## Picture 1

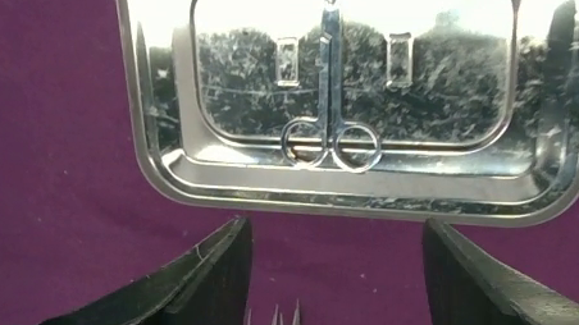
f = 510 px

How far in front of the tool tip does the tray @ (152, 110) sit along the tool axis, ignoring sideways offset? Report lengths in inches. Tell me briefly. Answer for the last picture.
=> I'd say 5.4 inches.
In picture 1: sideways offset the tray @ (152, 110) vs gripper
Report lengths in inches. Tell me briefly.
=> Close to 4.4 inches to the left.
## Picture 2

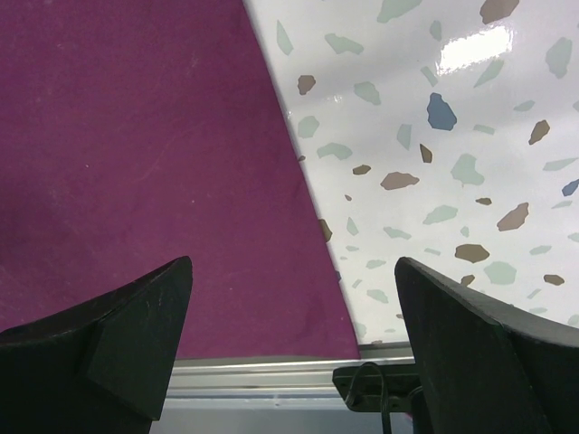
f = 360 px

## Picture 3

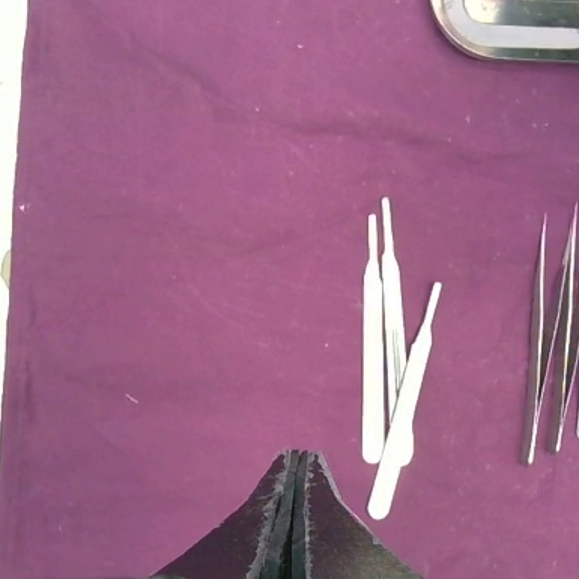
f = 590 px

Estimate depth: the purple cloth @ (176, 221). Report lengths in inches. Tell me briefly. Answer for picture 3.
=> Its depth is about 11.1 inches.
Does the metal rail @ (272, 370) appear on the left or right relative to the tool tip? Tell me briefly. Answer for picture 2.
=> I'd say left.
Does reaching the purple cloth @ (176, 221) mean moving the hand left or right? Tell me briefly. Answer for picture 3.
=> Left, judging by the image.
